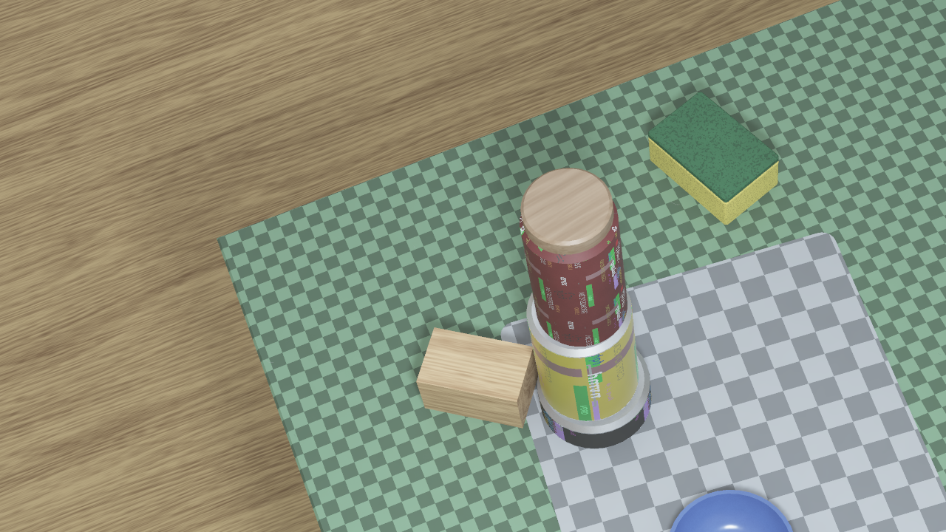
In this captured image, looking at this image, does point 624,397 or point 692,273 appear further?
point 692,273

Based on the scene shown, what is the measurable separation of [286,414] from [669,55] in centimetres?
105.0

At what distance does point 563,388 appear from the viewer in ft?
4.36

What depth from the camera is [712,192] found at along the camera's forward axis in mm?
1463

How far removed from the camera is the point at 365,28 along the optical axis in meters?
2.42

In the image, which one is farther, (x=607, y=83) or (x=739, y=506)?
(x=607, y=83)

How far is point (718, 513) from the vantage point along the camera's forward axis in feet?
4.41

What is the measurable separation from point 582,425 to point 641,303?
134 millimetres

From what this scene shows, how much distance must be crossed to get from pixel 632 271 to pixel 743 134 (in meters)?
0.14

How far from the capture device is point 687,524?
1338 millimetres

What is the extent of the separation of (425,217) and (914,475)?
1.458ft

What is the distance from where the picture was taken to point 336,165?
231.9 centimetres

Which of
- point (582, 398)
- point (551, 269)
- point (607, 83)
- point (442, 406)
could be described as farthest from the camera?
point (607, 83)

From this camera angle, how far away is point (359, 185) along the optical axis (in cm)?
154.8

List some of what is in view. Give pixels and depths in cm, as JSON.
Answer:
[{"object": "block", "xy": [478, 377], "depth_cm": 138.9}]

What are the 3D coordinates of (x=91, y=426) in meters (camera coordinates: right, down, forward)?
(-0.448, 0.189, 2.172)

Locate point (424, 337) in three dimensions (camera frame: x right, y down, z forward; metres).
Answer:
(-0.038, 0.057, 1.466)

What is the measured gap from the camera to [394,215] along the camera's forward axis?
1529 millimetres
